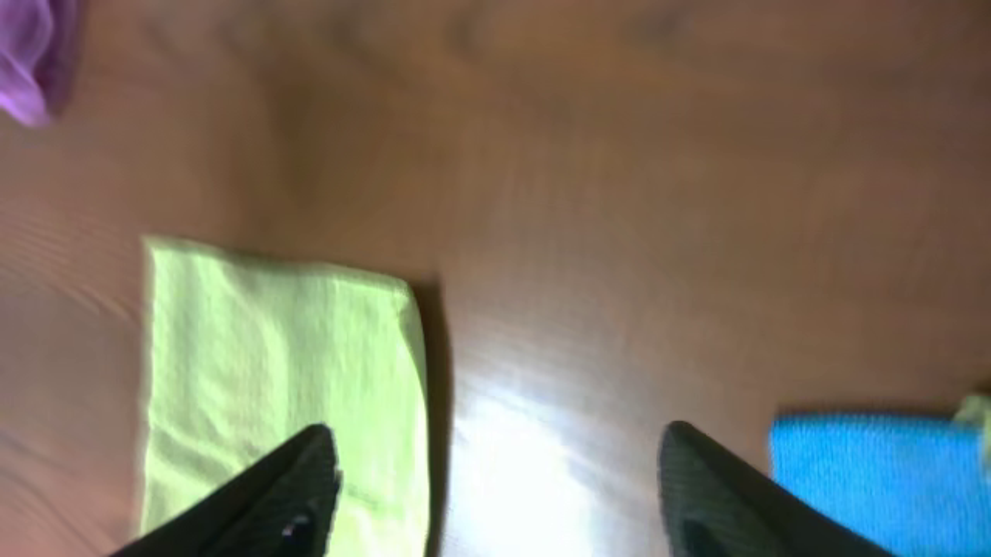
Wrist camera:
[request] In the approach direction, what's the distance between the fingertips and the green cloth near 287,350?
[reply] Around 23.2 cm
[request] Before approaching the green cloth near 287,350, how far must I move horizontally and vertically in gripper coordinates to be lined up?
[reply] Left 14.8 cm and down 12.7 cm
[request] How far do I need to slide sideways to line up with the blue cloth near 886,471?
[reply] Right 16.3 cm
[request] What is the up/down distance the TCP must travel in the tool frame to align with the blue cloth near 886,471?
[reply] Down 8.8 cm
